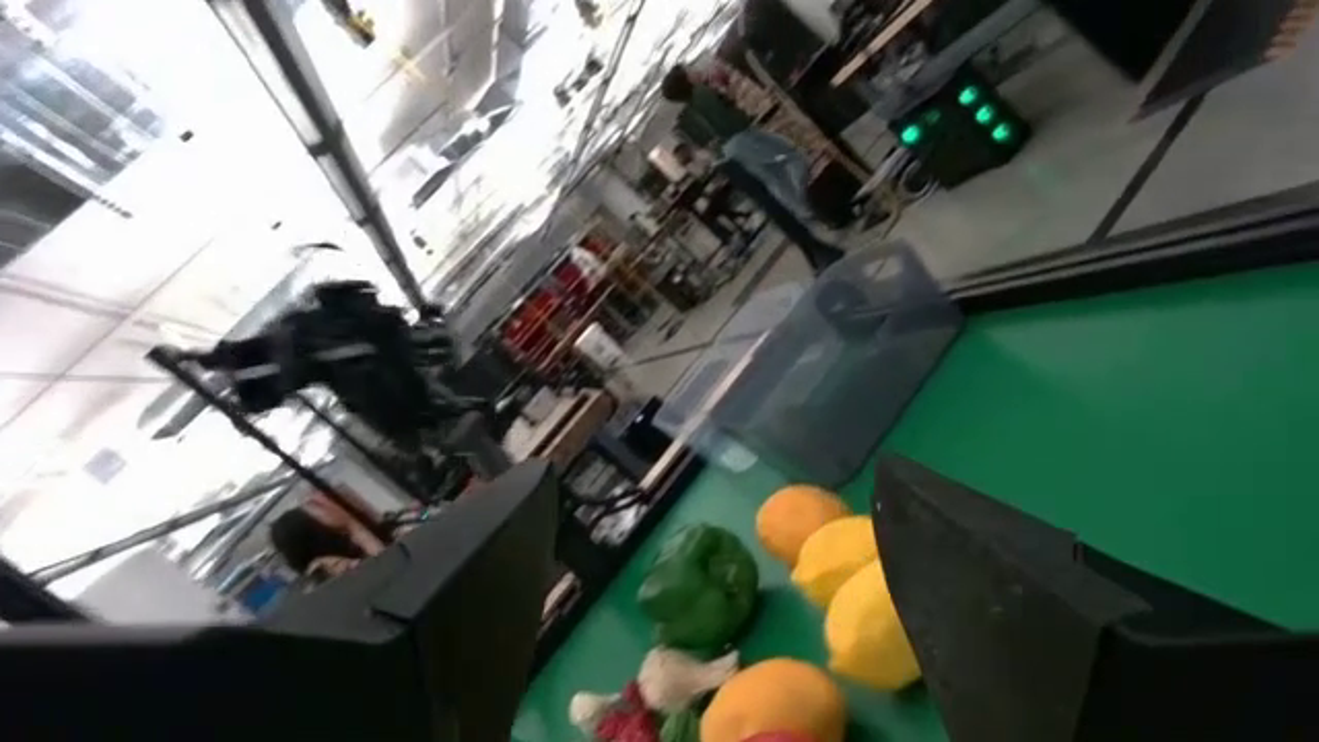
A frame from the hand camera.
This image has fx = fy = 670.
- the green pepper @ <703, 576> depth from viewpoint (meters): 0.47
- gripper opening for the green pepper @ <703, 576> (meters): 0.08
